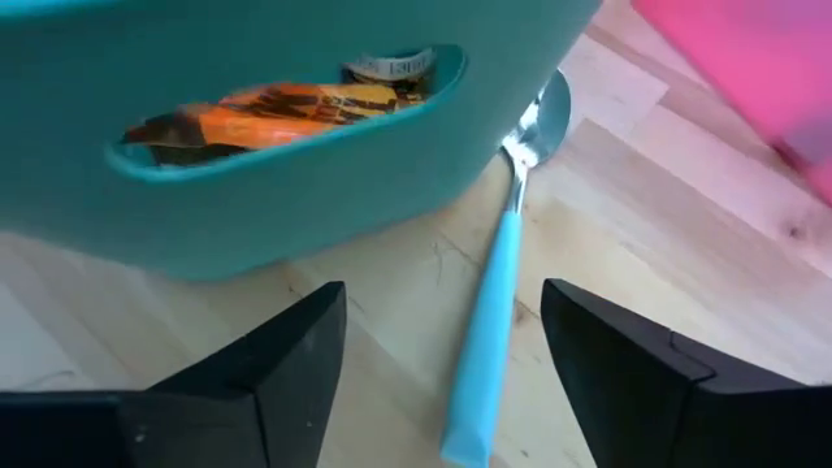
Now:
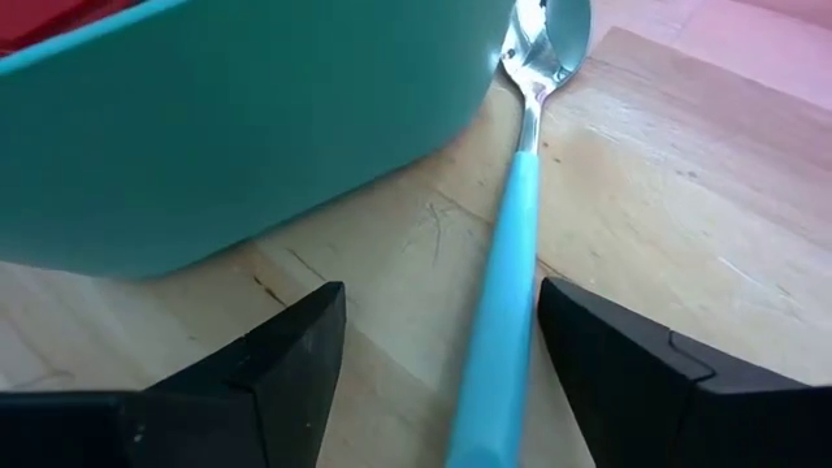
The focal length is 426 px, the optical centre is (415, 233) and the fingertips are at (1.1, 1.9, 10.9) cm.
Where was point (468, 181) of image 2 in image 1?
[466, 229]
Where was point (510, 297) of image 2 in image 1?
[496, 315]
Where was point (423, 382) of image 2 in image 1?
[422, 384]
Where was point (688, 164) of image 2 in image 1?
[626, 236]
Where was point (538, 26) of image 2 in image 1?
[531, 119]
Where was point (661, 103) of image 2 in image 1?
[613, 186]
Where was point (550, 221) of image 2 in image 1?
[525, 266]
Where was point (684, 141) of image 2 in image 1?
[626, 218]
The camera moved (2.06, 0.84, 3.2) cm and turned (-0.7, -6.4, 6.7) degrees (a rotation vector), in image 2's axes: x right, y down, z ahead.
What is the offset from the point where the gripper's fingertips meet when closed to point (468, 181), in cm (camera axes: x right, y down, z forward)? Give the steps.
In image 1: (466, 229)
Lens distortion: small
With the camera's turn undone = (466, 229) rotated by (0.7, 6.4, -6.7) degrees = (514, 215)
Shift in x = 514 - 468 = 46 px
Pixels from centre = 514 - 415 = 99 px
Depth = (focal length * move right - pixels from centre * move ahead) / shift = (426 * 2.06 - 99 * 3.2) / 46 = (877.56 - 316.8) / 46 = 560.76 / 46 = 12.2 cm
Right of the camera = (x - centre x) * depth / focal length = (468 - 415) * 12.2 / 426 = 1.5 cm
Down from the camera = (y - centre y) * depth / focal length = (181 - 233) * 12.2 / 426 = -1.5 cm
From the fingertips = (right, down, depth) - fingertips = (1.5, -1.5, 12.2) - (1.1, 1.9, 10.9) = (0.4, -3.4, 1.3) cm
Would closing now pinch that exact spot? no
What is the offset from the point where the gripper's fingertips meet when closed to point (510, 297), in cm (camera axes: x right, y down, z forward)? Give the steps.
In image 1: (496, 315)
Lens distortion: small
With the camera's turn undone = (496, 315) rotated by (0.7, 6.4, -6.7) degrees = (555, 299)
Shift in x = 555 - 510 = 45 px
Pixels from centre = 555 - 415 = 140 px
Depth = (focal length * move right - pixels from centre * move ahead) / shift = (426 * 2.06 - 140 * 3.2) / 45 = (877.56 - 448) / 45 = 429.56 / 45 = 9.5 cm
Right of the camera = (x - centre x) * depth / focal length = (510 - 415) * 9.5 / 426 = 2.1 cm
Down from the camera = (y - centre y) * depth / focal length = (297 - 233) * 9.5 / 426 = 1.4 cm
From the fingertips = (right, down, depth) - fingertips = (2.1, 1.4, 9.5) - (1.1, 1.9, 10.9) = (1.0, -0.5, -1.4) cm
Would closing now pinch that exact spot? yes
